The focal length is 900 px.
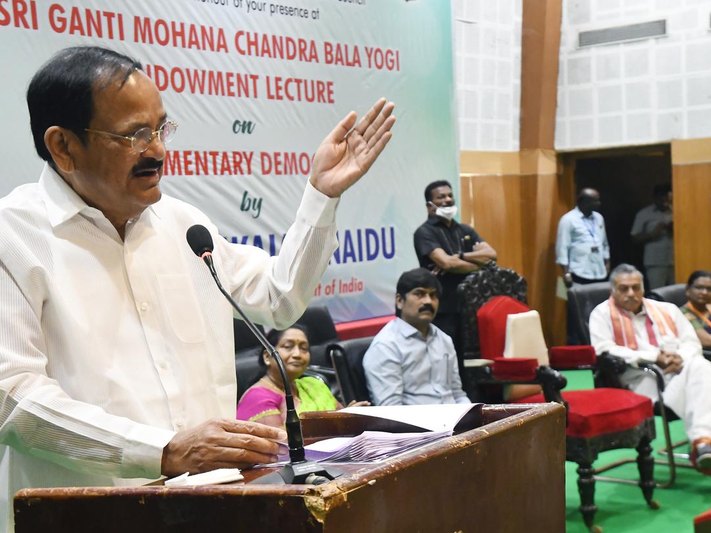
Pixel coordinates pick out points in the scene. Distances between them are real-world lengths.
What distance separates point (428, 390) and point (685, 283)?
509 cm

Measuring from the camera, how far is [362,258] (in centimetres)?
589

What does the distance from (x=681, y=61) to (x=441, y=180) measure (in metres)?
3.63

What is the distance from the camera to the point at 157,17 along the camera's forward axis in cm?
462

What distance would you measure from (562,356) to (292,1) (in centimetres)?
262

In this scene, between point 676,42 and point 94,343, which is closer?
point 94,343

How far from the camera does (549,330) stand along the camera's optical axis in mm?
8930

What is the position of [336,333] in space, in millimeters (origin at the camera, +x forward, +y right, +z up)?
(4355, -92, -326)

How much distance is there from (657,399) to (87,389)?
151 inches

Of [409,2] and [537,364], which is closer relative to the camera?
[537,364]

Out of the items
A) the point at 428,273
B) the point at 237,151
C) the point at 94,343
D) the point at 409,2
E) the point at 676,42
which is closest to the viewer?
the point at 94,343

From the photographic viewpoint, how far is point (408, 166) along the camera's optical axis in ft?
20.5

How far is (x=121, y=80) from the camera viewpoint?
4.84ft

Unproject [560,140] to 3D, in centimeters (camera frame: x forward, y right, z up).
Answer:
(901, 205, 126)

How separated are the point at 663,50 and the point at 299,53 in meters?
4.46

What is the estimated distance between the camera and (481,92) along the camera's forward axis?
8208mm

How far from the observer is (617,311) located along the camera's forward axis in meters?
5.04

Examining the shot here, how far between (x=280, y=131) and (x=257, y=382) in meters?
2.20

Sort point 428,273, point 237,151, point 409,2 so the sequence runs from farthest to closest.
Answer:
point 409,2, point 237,151, point 428,273

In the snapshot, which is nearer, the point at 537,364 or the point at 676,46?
the point at 537,364

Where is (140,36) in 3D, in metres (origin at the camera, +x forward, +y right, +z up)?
(4.54, -1.08, 1.16)

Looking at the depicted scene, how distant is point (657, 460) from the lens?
5007 millimetres

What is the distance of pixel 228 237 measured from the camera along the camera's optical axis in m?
5.00
